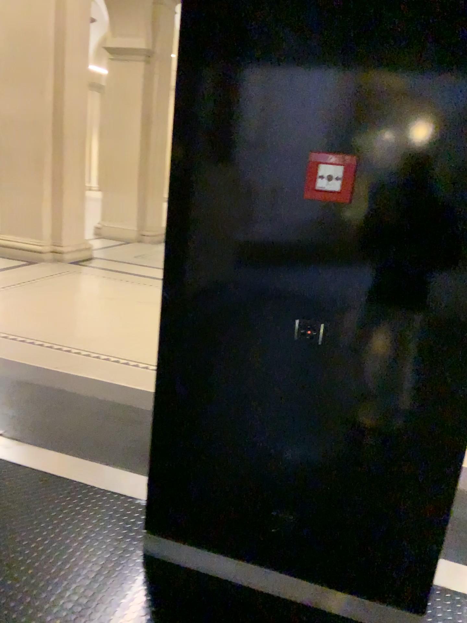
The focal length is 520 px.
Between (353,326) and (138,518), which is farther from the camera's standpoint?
(138,518)

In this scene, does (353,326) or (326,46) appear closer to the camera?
(326,46)

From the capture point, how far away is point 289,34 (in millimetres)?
1444

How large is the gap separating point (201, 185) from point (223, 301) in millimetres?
377

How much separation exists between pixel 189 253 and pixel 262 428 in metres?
0.63

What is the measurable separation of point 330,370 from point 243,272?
0.41m

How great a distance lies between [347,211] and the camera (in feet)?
4.94

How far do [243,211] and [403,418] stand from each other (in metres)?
0.80

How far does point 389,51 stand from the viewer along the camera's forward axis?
1.39m

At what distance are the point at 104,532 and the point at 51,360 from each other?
6.08 feet

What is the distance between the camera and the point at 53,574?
1.85 metres

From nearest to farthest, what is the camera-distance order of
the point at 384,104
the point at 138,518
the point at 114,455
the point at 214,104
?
1. the point at 384,104
2. the point at 214,104
3. the point at 138,518
4. the point at 114,455

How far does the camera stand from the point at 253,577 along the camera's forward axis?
73.9 inches

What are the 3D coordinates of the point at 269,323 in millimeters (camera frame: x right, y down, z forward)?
(120, 61, 1656)

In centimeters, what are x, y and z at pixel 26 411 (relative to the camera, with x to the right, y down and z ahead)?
(-116, 60, 291)

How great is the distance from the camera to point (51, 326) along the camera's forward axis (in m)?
4.30

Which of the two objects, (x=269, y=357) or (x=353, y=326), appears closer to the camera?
(x=353, y=326)

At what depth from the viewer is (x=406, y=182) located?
144 centimetres

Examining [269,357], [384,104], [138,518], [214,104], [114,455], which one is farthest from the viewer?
[114,455]

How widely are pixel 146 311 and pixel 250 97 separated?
11.5 ft

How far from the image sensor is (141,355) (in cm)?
386

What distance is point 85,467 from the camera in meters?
2.43

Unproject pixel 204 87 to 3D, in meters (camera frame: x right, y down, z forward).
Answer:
(-0.08, -0.65, 1.54)
